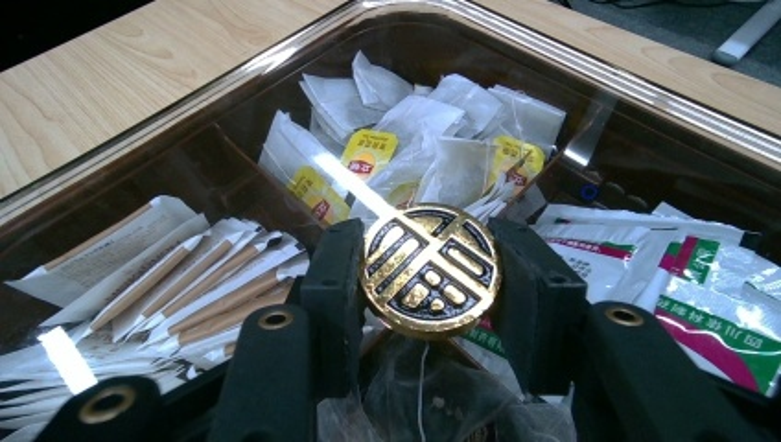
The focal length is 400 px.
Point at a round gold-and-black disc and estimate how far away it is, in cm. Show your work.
Location: (430, 279)
Opposite edges: (363, 271), (498, 271)
Apparent size = 498 - 363 = 135 px
Actual size: about 2.9 cm
Depth = focal length * actual size / apparent size = 400 * 2.9 / 135 = 8.6 cm
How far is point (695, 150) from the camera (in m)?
0.16
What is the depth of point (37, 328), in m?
0.15
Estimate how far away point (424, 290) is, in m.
0.09
